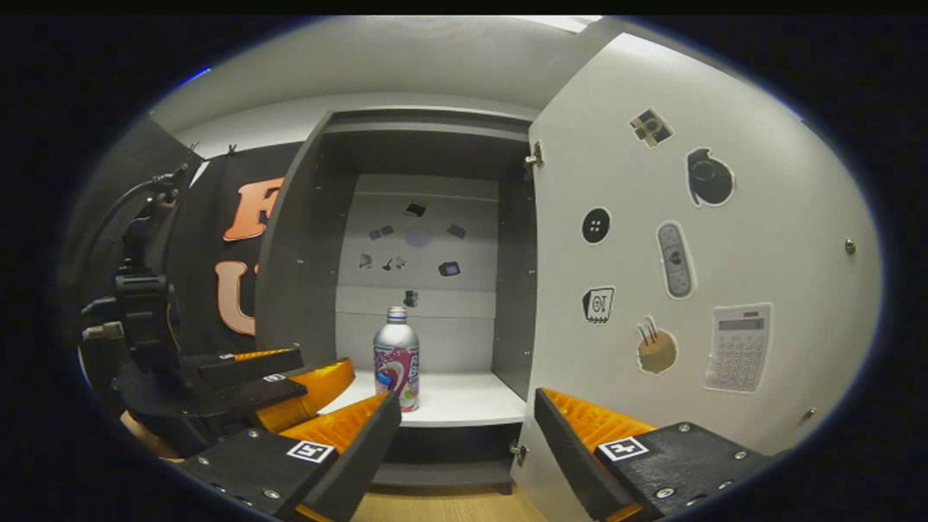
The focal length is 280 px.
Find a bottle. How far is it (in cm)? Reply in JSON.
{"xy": [396, 338], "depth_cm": 33.6}
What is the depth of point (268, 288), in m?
0.285
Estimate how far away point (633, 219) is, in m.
0.177
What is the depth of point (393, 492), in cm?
37.5
